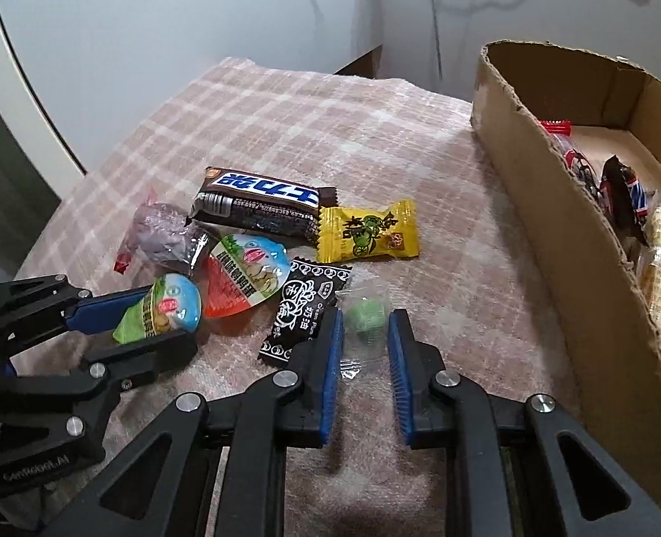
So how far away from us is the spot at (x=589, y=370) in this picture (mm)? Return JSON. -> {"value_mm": 82}
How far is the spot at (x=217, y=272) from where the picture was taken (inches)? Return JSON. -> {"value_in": 5.4}
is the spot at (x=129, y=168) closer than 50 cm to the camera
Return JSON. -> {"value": true}
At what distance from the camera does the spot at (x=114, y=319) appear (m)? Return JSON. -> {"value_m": 0.133}
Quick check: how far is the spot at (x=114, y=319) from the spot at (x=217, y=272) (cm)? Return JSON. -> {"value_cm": 6.6}
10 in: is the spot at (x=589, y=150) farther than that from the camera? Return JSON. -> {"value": false}
